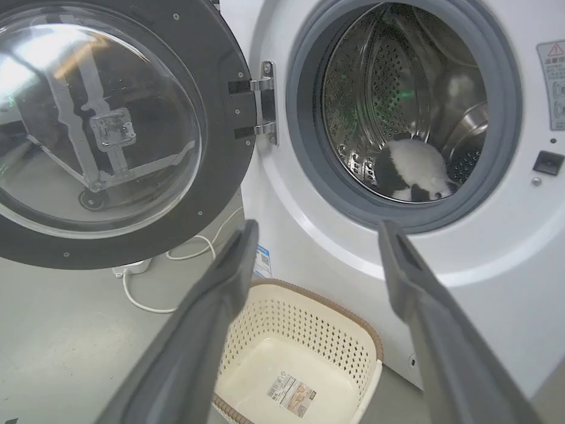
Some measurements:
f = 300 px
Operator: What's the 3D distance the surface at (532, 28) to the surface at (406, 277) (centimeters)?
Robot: 31.0
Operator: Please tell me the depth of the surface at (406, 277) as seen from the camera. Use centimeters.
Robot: 8.0
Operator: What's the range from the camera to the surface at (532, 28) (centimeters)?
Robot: 24.1
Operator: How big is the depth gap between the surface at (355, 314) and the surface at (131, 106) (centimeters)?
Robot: 17.3
